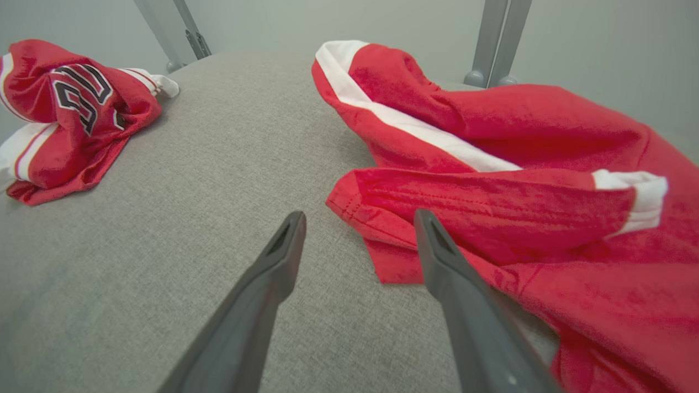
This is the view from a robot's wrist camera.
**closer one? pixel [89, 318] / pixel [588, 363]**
pixel [588, 363]

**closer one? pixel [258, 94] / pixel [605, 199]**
pixel [605, 199]

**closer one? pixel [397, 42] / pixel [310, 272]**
pixel [310, 272]

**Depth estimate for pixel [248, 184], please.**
22.6 centimetres

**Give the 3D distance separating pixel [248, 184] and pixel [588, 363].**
23.2 centimetres

